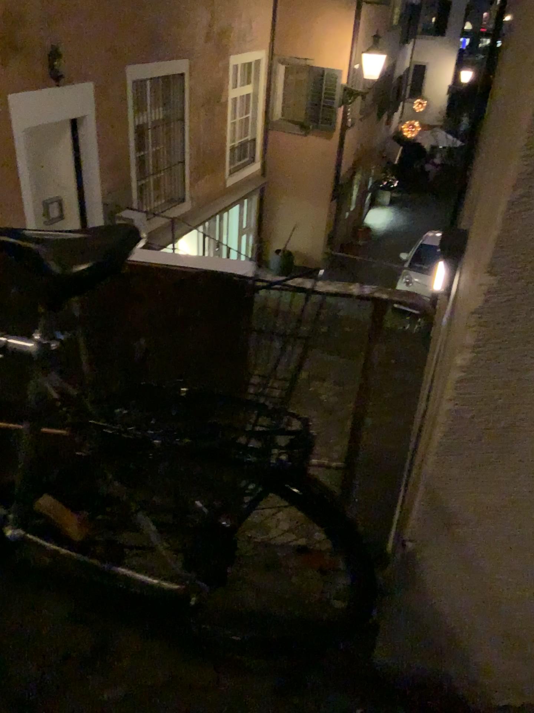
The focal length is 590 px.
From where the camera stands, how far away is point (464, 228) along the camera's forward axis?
1.83 meters

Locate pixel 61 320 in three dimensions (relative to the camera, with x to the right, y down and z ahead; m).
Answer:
(-0.43, -0.06, 1.25)

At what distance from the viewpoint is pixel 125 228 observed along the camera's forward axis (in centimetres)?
82

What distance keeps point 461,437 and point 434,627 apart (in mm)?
497

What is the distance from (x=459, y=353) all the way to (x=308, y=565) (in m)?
0.79

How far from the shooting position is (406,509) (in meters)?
1.13

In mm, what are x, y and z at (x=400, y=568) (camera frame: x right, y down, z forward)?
(275, 447, 1206)

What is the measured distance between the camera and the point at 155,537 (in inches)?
45.8

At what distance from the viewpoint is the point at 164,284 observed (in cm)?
119

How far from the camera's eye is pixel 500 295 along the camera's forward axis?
33.9 inches

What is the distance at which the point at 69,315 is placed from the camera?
1247 mm

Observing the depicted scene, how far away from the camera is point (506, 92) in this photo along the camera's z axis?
3.21ft

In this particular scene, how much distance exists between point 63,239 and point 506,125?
27.4 inches

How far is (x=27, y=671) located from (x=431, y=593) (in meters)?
0.92

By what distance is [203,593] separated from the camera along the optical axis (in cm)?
152

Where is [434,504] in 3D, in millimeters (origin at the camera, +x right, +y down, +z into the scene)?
(311, 287, 1095)
